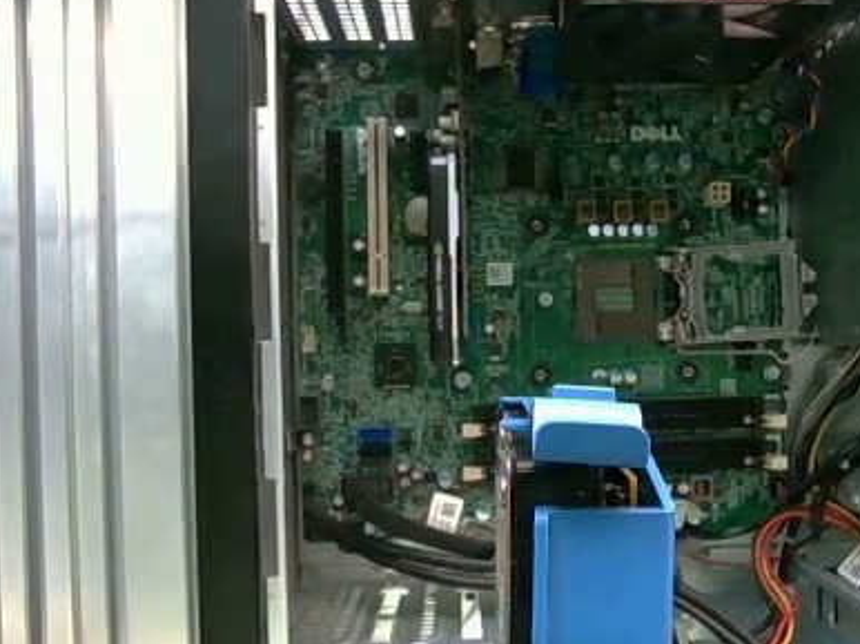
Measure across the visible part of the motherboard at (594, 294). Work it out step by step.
Real span ≈ 24.7 cm
Edges: (297, 280), (802, 304)
Span in pixels = sqrt((802 - 297)^2 + (304 - 280)^2) = 506 px
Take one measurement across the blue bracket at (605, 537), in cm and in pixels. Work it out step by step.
Real span ≈ 1.9 cm
Edges: (532, 545), (674, 530)
Span in pixels = sqrt((674 - 532)^2 + (545 - 530)^2) = 143 px
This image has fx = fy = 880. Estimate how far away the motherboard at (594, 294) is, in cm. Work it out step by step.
Depth = focal length * real span / span in pixels = 880 * 24.7 / 506 = 43.0 cm
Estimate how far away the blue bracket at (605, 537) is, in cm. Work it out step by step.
Depth = focal length * real span / span in pixels = 880 * 1.9 / 143 = 11.7 cm
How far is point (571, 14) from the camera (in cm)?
31.5
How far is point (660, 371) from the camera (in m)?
0.445
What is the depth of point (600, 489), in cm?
12.3
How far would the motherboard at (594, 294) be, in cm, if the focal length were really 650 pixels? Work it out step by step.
Depth = focal length * real span / span in pixels = 650 * 24.7 / 506 = 31.7 cm
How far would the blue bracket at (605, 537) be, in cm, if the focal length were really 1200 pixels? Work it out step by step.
Depth = focal length * real span / span in pixels = 1200 * 1.9 / 143 = 15.9 cm
